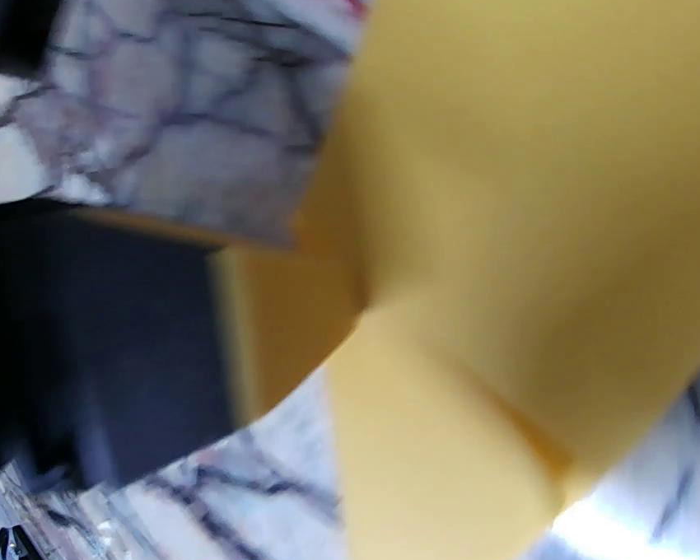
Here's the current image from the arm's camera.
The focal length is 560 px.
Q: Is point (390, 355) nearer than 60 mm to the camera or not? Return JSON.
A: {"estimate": false}
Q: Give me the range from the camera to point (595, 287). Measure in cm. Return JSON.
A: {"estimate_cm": 9.7}
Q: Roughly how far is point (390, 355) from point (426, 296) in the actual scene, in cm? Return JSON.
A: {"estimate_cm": 1.8}
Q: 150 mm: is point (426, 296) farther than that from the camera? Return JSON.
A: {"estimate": false}
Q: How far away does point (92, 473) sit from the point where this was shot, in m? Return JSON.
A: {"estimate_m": 0.099}
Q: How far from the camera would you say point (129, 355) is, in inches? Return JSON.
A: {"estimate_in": 3.8}
